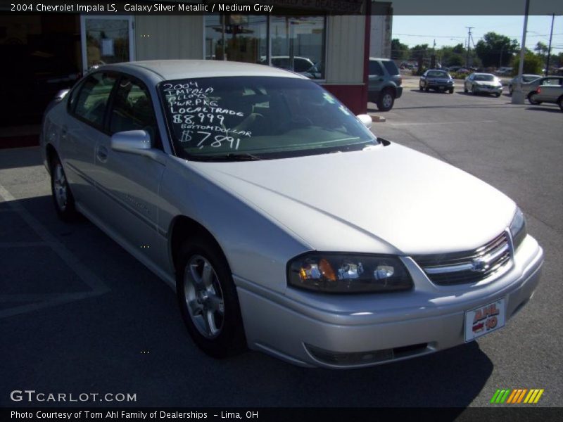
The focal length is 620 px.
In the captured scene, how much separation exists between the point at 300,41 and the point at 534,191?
8.36 metres

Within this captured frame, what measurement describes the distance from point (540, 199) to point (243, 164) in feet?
16.3

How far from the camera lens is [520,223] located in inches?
144

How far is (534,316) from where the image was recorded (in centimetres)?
411

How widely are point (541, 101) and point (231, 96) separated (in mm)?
24698

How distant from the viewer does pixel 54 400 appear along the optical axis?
10.1ft

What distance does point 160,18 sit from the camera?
482 inches

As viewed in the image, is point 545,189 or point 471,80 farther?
point 471,80

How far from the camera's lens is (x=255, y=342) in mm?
3105

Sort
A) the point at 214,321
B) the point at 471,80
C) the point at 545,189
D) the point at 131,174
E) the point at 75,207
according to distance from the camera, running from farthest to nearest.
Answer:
1. the point at 471,80
2. the point at 545,189
3. the point at 75,207
4. the point at 131,174
5. the point at 214,321

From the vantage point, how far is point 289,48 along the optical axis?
14.7 m

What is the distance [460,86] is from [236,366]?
166 ft

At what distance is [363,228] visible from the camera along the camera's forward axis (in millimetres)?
3014

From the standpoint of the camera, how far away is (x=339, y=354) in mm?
2812

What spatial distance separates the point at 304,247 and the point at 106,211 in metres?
2.40

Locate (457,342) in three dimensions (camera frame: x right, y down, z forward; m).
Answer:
(0.84, 0.63, 2.96)

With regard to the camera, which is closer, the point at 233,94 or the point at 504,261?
the point at 504,261

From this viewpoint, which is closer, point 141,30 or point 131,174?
point 131,174

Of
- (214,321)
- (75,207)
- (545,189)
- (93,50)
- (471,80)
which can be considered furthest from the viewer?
(471,80)

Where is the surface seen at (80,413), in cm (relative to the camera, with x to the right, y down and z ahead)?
(-97, 98, 298)

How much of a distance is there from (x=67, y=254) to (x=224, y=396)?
2594mm

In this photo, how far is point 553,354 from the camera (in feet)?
11.8

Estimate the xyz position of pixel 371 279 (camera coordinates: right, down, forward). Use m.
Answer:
(0.42, 0.32, 2.86)
